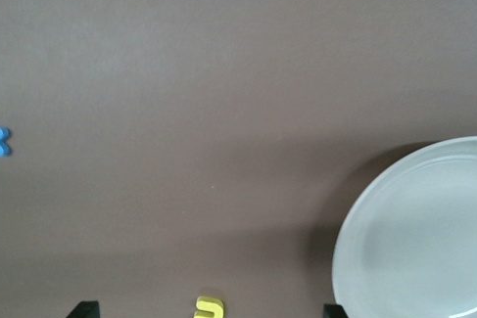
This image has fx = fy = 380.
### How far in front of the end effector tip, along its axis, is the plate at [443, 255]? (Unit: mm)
Roughly 137 millimeters.

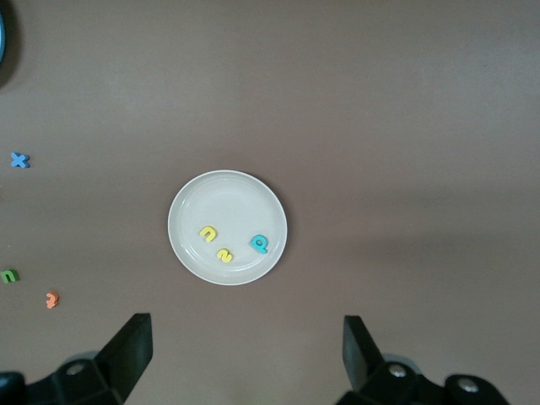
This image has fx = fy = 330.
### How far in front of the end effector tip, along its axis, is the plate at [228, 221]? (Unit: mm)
Roughly 394 millimeters.

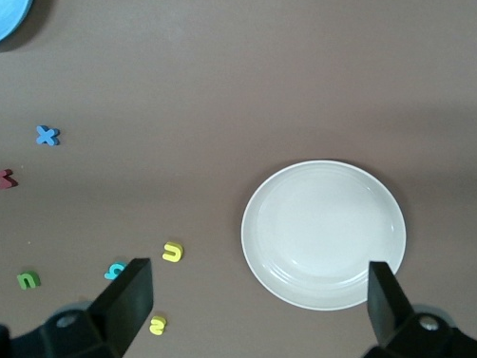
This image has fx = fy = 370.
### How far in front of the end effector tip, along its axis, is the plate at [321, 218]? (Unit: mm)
Roughly 289 millimeters.

